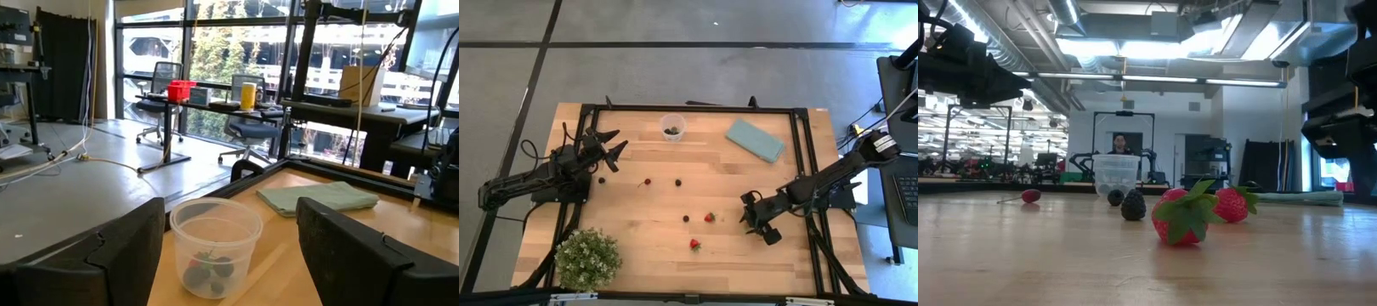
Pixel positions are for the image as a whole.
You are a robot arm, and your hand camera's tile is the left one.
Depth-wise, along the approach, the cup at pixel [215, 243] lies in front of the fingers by 5.7 inches.
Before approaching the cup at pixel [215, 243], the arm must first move 0.1 inches to the left and 4.7 inches down.
